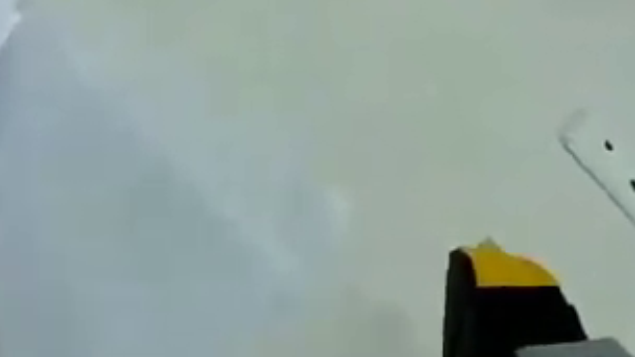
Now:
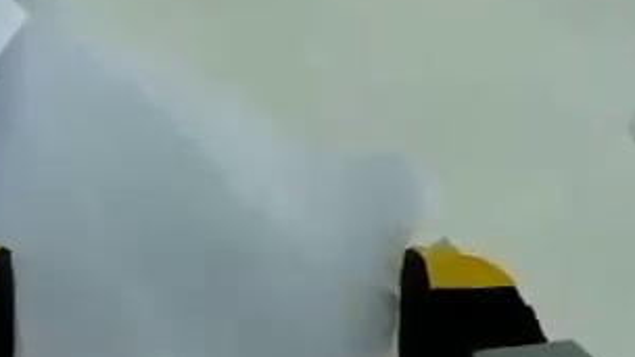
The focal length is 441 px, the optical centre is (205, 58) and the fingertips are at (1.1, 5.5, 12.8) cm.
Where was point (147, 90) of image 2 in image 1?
[122, 88]
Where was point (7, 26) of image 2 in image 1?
[0, 31]
